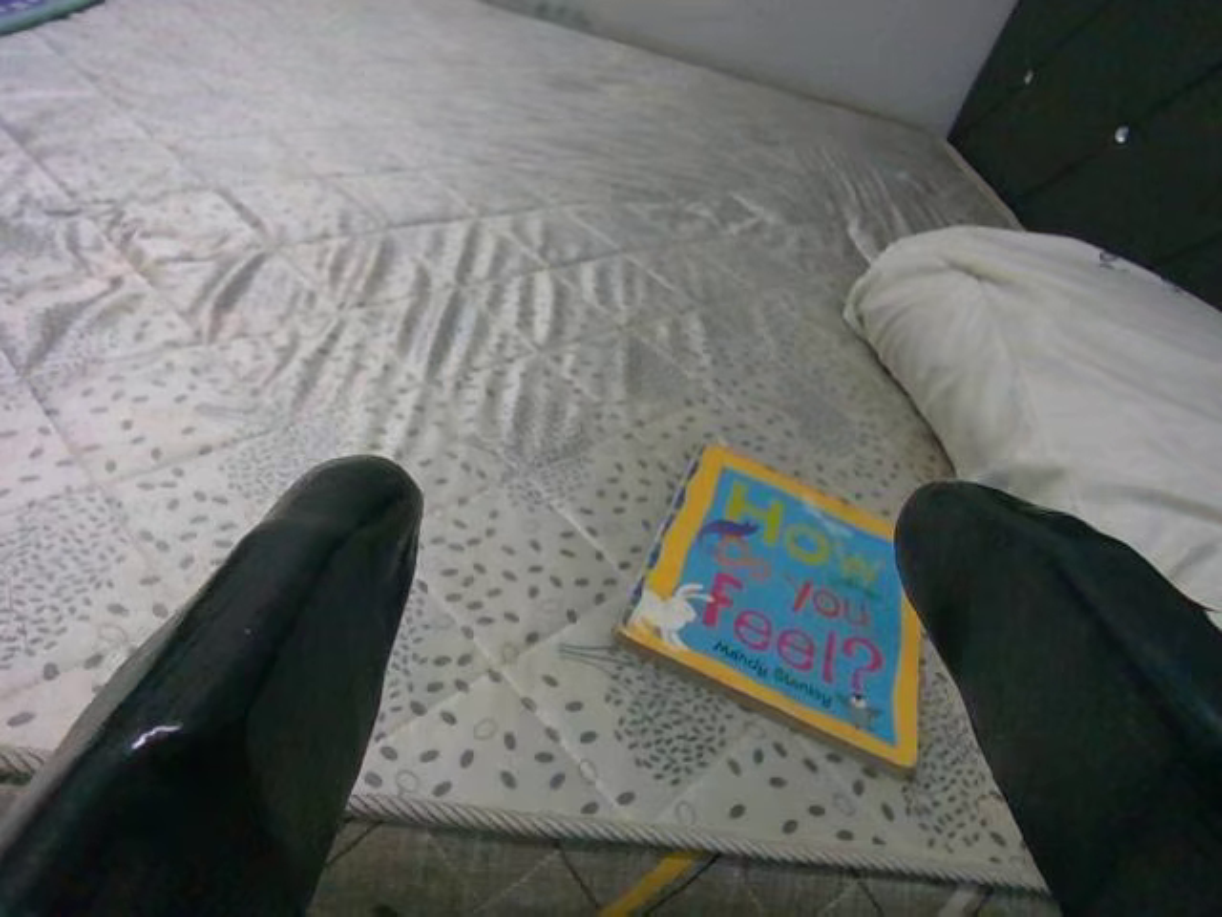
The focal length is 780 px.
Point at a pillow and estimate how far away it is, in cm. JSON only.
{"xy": [1062, 371], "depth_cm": 53.7}
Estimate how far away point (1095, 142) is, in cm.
109.2
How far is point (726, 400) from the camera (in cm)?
63.0
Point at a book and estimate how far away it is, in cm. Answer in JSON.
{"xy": [770, 593], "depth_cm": 47.4}
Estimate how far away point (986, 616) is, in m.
0.09
